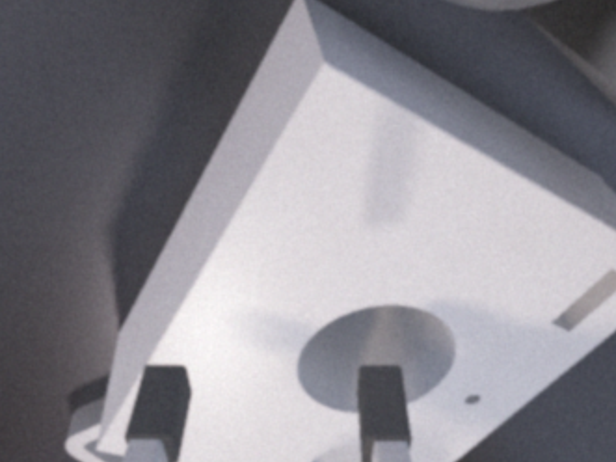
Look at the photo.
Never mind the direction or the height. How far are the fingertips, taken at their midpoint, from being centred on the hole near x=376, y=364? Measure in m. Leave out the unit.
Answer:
0.04
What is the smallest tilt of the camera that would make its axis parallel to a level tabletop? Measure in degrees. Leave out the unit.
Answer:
54
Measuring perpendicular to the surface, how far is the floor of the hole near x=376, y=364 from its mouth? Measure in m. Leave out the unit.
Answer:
0.05
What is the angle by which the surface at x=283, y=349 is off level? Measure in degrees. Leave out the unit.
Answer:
0
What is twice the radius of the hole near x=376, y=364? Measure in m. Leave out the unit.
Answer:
0.05
